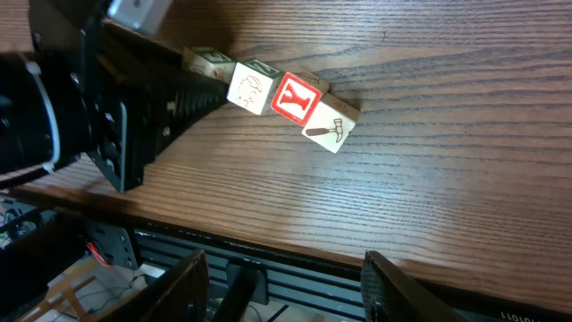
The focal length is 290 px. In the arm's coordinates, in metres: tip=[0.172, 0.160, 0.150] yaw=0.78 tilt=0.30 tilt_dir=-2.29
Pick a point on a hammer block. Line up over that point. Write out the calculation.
Hammer block: pixel (334, 117)
Where the gripper would land: (338, 132)
Error right in the picture ≈ -0.004 m
Error up in the picture ≈ 0.011 m
Picture right, in the arm's axes = (cos(yaw), sin(yaw)) = (cos(0.78), sin(0.78)) = (0.711, 0.703)
Picture up, in the arm's axes = (-sin(yaw), cos(yaw)) = (-0.703, 0.711)
Move = error right * picture right + error up * picture up = -0.004 * (0.711, 0.703) + 0.011 * (-0.703, 0.711) = (-0.011, 0.005) m
Goal = tip + move = (0.172, 0.160) + (-0.011, 0.005) = (0.161, 0.165) m
Distance to move = sqrt((-0.011)^2 + 0.005^2) = 0.012 m
Lined up before moving (within 0.02 m)? 0.012 < 0.02, so yes
